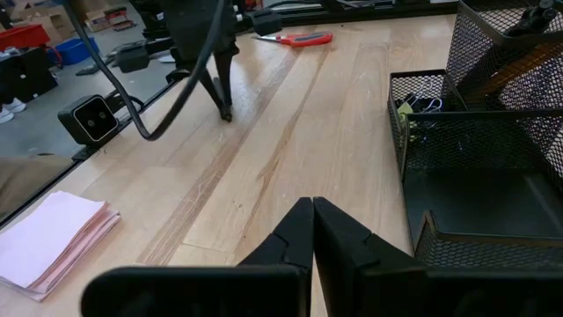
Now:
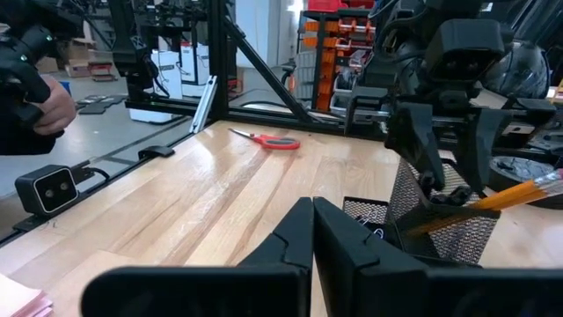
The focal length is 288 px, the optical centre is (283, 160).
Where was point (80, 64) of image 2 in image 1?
[98, 16]
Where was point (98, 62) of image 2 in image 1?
[113, 9]
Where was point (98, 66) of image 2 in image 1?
[114, 13]
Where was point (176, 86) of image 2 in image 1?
hidden
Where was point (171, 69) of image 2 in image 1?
out of view
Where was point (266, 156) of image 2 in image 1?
[296, 55]
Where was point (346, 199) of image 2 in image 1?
[392, 76]
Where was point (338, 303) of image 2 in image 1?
on the gripper
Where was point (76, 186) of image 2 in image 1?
[114, 114]
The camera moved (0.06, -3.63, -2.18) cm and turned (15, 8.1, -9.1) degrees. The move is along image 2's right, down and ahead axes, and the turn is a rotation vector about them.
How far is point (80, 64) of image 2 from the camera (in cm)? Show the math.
Match in image 1: (98, 16)
Lens distortion: small
Without the rotation = (98, 16) rotated by (-15, -8.1, 9.1) degrees = (79, 63)
Shift in x = 79 − 80 = -1 px, too small to triangulate
Depth ≈ 443.7 cm
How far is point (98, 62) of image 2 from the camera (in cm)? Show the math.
Match in image 1: (113, 9)
Lens distortion: small
Without the rotation = (113, 9) rotated by (-15, -8.1, 9.1) degrees = (97, 60)
Shift in y = 60 − 62 = -2 px, too small to triangulate
Depth ≈ 449.4 cm
